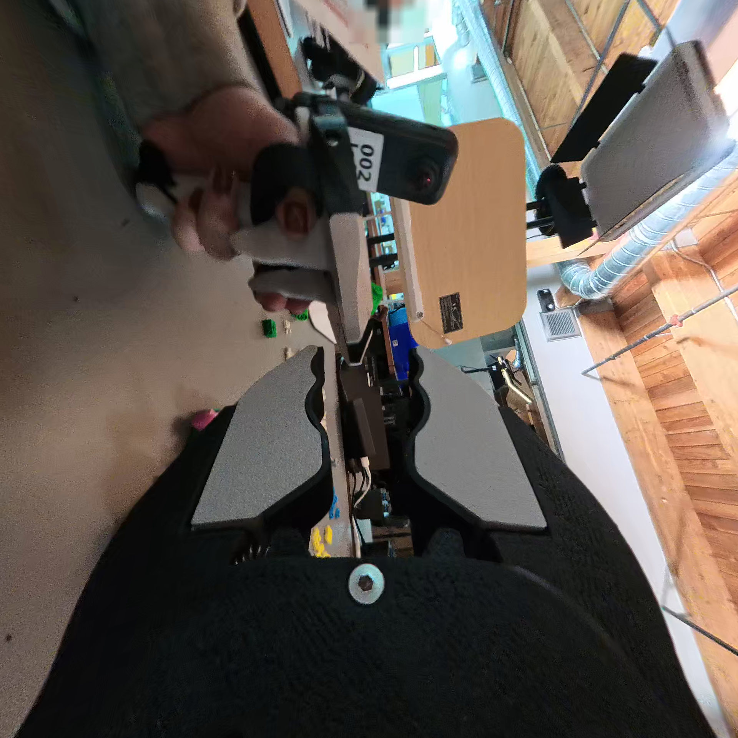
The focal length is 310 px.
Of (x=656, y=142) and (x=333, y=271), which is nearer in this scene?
(x=333, y=271)

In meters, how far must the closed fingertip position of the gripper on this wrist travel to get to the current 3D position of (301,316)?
0.28

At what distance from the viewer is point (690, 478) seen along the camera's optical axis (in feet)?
10.22

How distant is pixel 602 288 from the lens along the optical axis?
2.79 m

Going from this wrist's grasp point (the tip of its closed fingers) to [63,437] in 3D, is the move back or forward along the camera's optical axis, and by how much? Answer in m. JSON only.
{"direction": "back", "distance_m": 0.027}

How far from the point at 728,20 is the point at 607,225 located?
85.96 inches

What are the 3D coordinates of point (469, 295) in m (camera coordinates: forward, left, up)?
(0.560, -0.181, 0.132)

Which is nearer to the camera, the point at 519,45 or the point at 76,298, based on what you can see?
the point at 76,298

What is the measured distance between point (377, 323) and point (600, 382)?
124.18 inches

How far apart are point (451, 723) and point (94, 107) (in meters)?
0.26

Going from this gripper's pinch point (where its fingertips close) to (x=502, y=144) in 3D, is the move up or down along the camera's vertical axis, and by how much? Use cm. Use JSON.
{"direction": "up", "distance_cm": 34.6}

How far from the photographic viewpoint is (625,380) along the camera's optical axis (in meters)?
3.57

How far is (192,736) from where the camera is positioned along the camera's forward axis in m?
0.04

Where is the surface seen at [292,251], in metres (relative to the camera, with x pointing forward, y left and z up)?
(0.141, 0.035, 0.053)

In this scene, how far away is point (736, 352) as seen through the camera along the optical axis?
2.36 metres

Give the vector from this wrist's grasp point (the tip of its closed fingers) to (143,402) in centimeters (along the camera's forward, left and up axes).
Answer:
(1.0, 11.2, -2.5)

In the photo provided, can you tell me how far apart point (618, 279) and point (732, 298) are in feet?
2.63

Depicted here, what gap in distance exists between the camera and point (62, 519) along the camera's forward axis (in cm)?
11.3

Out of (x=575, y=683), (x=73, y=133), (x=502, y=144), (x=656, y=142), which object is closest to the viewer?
(x=575, y=683)

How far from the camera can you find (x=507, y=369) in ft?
5.58

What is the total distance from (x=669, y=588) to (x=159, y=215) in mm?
4767

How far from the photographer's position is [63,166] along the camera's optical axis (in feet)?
0.44

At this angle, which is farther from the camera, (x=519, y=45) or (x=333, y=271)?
(x=519, y=45)

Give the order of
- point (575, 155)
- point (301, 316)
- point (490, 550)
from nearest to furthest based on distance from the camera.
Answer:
1. point (490, 550)
2. point (301, 316)
3. point (575, 155)

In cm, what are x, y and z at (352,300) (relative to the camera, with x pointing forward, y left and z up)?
(13.1, 0.7, 2.9)

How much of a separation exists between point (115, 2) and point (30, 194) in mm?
91

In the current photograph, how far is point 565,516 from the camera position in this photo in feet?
0.21
